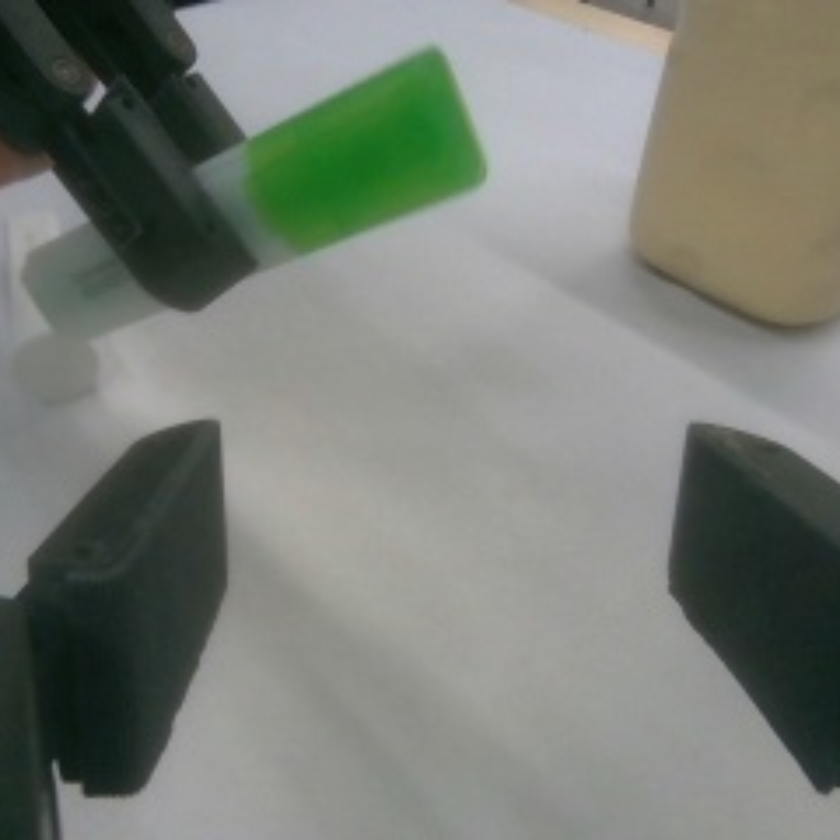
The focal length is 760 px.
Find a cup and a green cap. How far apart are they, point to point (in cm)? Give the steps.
Cup: at (820, 92), depth ≈ 21.4 cm
Green cap: at (372, 155), depth ≈ 13.5 cm
Gap across the image ≈ 13.5 cm
Depth gap = 21.4 − 13.5 = 7.9 cm
Distance = √(gap across the image² + depth gap²) = √(13.5² + 7.9²) = 15.6 cm
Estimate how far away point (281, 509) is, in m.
0.216
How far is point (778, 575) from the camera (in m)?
0.080
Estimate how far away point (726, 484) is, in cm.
9.0
